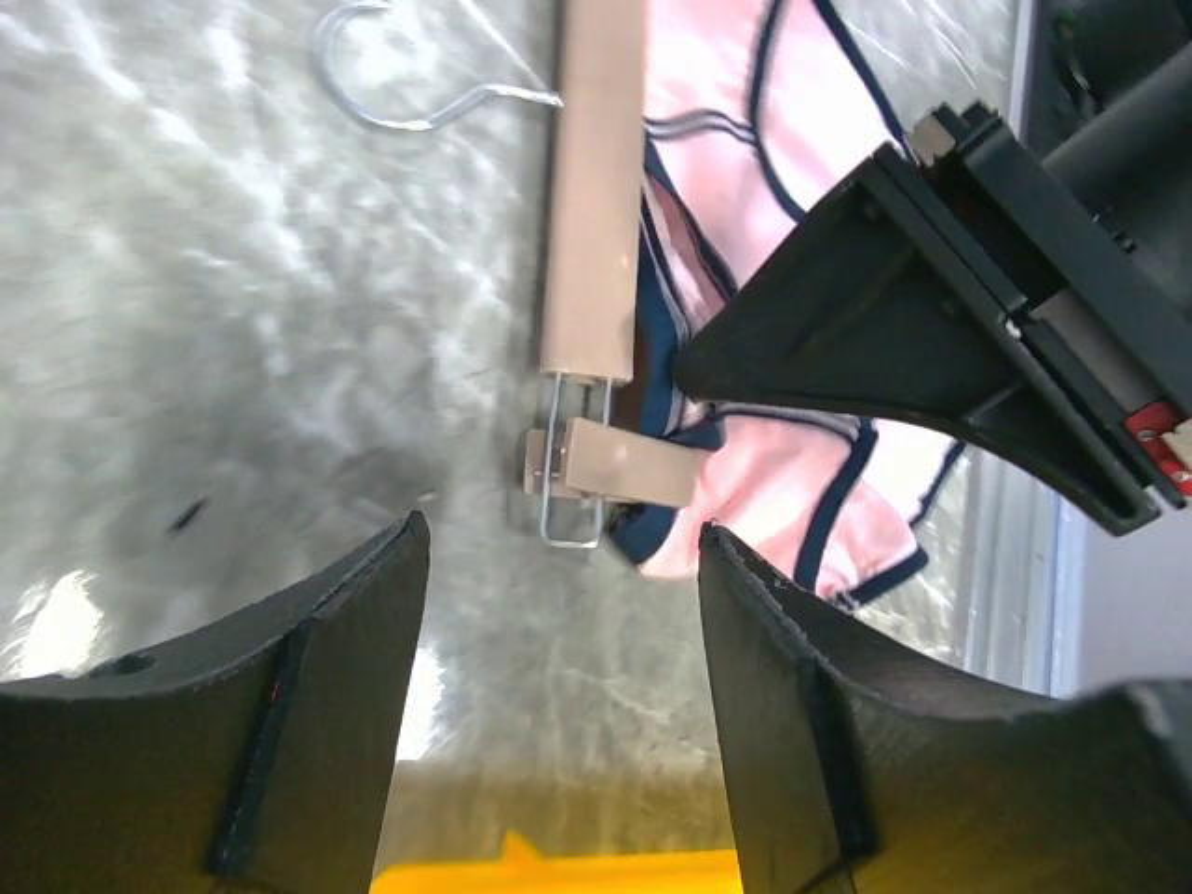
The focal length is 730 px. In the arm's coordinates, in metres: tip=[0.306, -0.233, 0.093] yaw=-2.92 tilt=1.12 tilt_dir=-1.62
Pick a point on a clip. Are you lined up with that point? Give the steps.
Clip: pixel (624, 460)
Going straight down, the gripper lands at: (444, 549)
Error right in the picture ≈ 0.048 m
Error up in the picture ≈ 0.028 m
Picture right, in the arm's axes = (cos(yaw), sin(yaw)) = (cos(-2.92), sin(-2.92)) = (-0.976, -0.220)
Picture up, in the arm's axes = (-sin(yaw), cos(yaw)) = (0.220, -0.976)
Move = error right × picture right + error up × picture up = 0.048 × (-0.976, -0.220) + 0.028 × (0.220, -0.976) = (-0.041, -0.038) m
Goal = tip + move = (0.306, -0.233) + (-0.041, -0.038) = (0.265, -0.271) m
Distance to move = √((-0.041)² + (-0.038)²) = 0.056 m
Lined up (within 0.02 m)? 0.056 ≥ 0.02, so no
